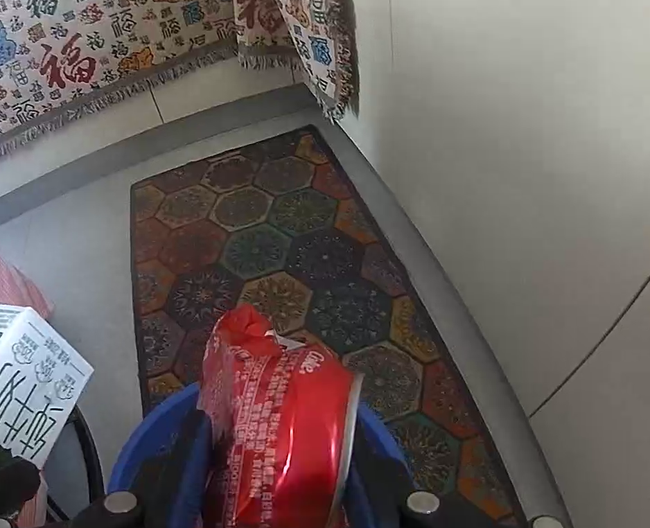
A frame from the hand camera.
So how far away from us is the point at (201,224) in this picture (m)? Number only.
0.772
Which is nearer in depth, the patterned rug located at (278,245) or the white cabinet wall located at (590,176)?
white cabinet wall
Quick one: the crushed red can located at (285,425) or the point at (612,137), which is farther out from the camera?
point at (612,137)
